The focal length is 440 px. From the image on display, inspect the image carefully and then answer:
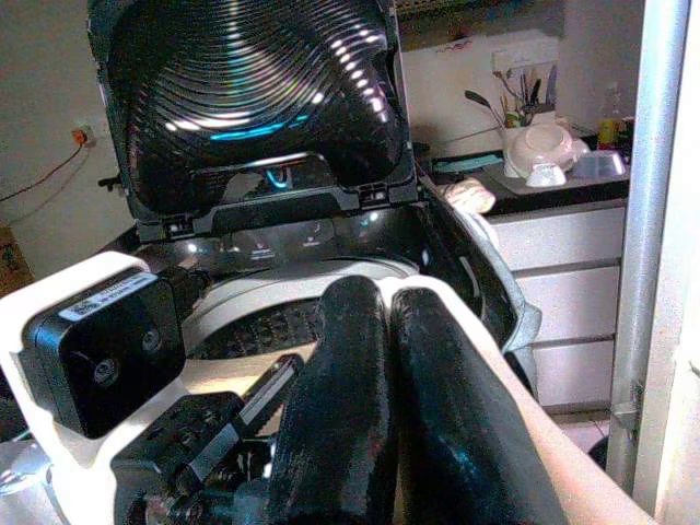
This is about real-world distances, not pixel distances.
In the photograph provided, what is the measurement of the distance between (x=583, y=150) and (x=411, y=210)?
555 mm

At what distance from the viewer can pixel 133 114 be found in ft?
2.125

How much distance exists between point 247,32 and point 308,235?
12.48 inches

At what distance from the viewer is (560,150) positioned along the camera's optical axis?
3.175 feet

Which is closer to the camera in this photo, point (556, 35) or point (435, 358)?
point (435, 358)

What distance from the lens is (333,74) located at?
2.045 feet

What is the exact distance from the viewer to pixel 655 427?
12.09 inches

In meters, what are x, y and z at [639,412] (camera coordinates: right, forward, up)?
(0.215, 0.317, -0.114)

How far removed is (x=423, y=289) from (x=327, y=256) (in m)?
0.667

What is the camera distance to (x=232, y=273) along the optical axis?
0.805m

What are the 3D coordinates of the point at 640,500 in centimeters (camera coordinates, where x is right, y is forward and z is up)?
(22.5, 33.2, -18.5)

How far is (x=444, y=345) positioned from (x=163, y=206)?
0.717 m

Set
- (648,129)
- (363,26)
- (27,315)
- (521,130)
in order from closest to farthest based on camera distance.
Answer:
(27,315), (648,129), (363,26), (521,130)

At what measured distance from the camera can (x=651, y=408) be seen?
0.306 meters

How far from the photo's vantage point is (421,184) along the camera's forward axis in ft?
2.242

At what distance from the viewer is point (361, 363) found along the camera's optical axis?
6.5cm

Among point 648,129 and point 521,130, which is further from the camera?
point 521,130

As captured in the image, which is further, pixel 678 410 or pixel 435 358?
pixel 678 410

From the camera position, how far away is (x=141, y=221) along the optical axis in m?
0.724

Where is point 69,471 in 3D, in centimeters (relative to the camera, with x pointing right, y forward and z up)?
(-8.0, 12.6, -6.2)

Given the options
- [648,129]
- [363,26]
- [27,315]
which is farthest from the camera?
[363,26]

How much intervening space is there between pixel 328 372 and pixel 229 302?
808mm

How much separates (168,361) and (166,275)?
0.100ft
